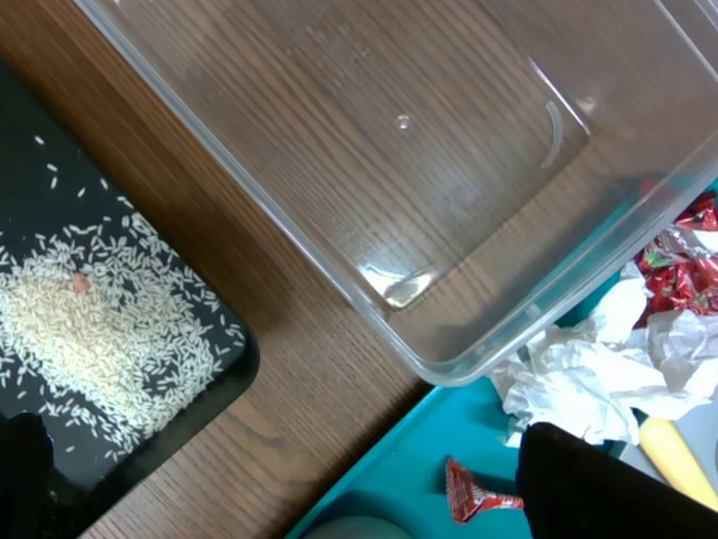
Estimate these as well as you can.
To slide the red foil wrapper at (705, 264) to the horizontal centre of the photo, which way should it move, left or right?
Left
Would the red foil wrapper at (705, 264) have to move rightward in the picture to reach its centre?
No
